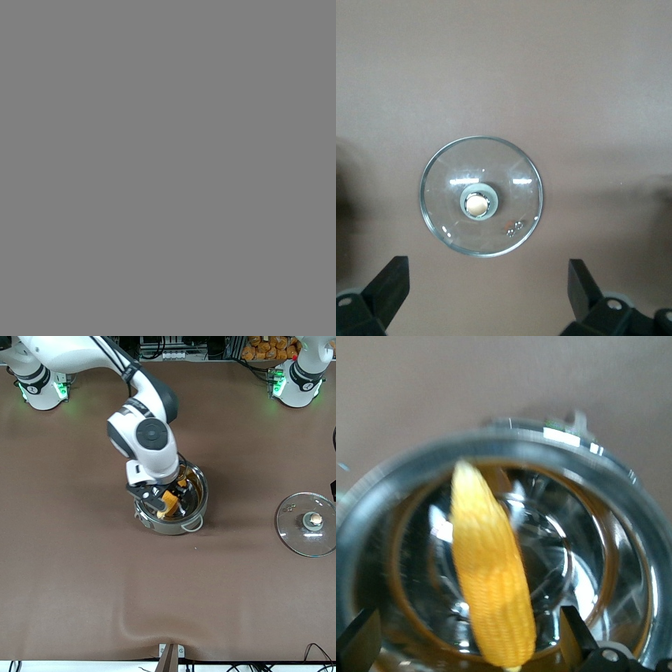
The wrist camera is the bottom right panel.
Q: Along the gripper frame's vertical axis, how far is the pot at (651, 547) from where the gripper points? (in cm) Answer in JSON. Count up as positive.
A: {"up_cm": 2.7}
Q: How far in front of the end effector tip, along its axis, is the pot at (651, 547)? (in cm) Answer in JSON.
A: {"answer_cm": 2.7}
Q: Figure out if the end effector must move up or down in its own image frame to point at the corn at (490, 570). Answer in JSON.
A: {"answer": "up"}
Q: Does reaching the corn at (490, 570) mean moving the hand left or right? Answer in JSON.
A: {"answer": "right"}
